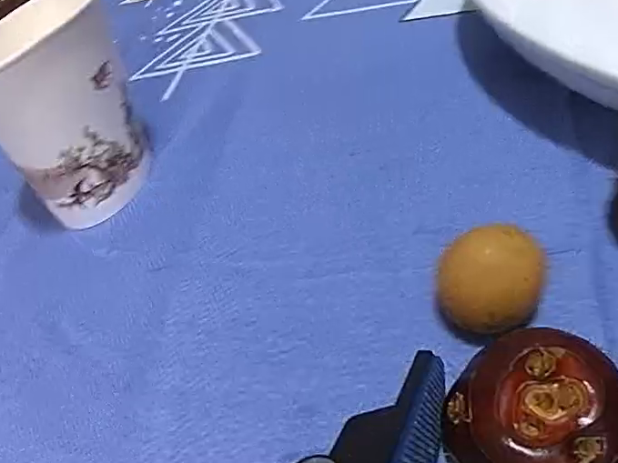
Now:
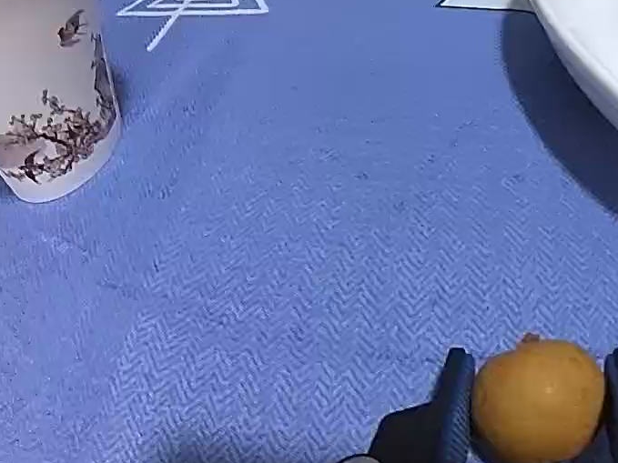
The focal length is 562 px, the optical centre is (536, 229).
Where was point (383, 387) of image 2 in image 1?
[382, 296]
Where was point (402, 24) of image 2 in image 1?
[373, 39]
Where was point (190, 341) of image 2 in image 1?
[225, 295]
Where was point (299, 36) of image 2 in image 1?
[289, 65]
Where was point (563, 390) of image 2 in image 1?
[511, 255]
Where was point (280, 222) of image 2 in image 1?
[290, 198]
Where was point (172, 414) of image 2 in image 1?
[213, 350]
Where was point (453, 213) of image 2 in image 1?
[427, 166]
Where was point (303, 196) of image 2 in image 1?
[306, 177]
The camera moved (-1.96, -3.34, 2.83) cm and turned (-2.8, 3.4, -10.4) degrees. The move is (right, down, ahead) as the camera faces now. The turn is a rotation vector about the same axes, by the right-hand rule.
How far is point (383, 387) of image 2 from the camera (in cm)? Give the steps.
In image 1: (382, 296)
Lens distortion: too large to triangulate
Depth by eye ≈ 12.3 cm
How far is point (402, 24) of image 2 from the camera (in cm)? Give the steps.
In image 1: (373, 39)
Lens distortion: too large to triangulate
Depth by eye ≈ 21.4 cm
